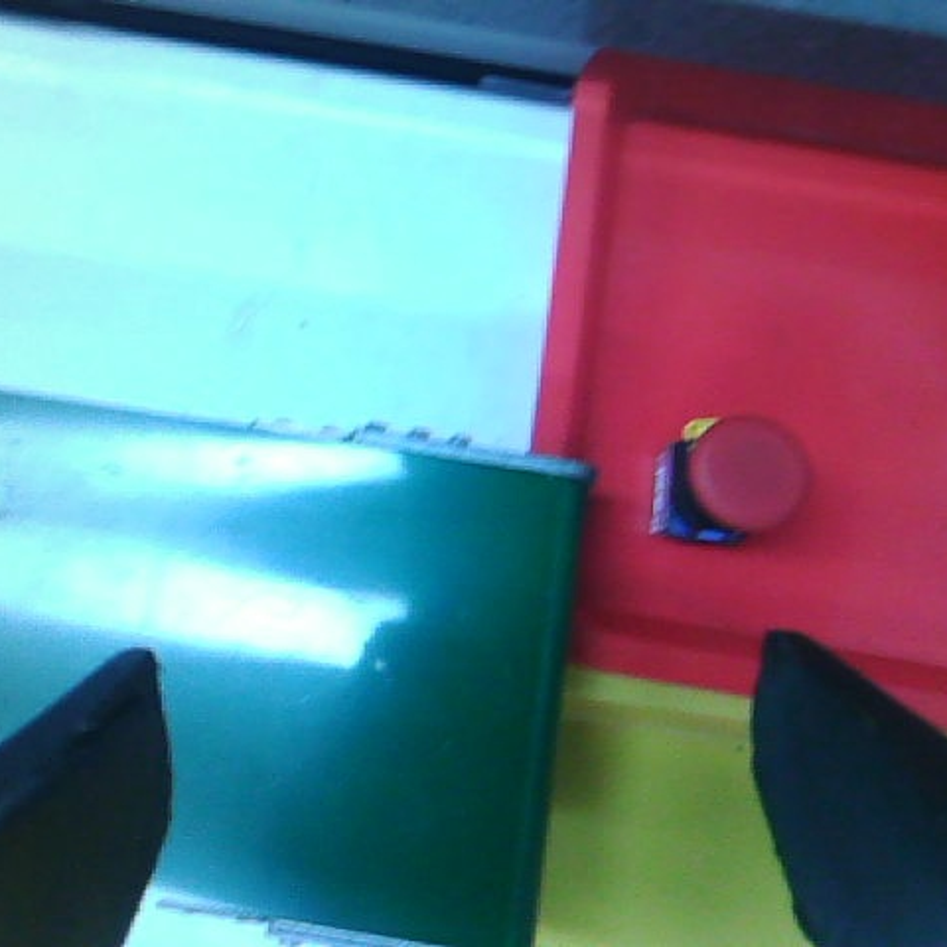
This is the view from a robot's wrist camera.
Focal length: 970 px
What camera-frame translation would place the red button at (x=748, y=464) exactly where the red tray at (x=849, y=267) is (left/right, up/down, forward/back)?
right 70 mm, up 80 mm and forward 95 mm
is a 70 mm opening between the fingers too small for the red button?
nope
